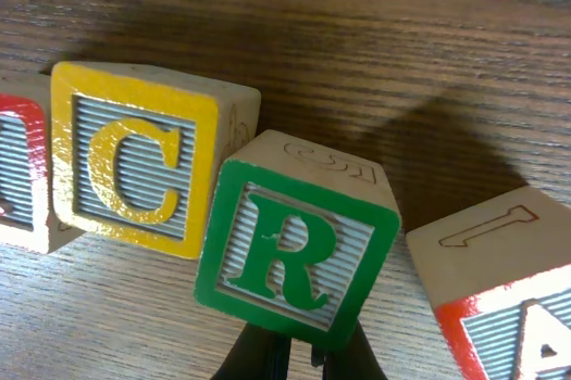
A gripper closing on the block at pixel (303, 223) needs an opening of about 1.2 inches.
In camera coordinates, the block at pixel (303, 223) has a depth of 2.4 inches.
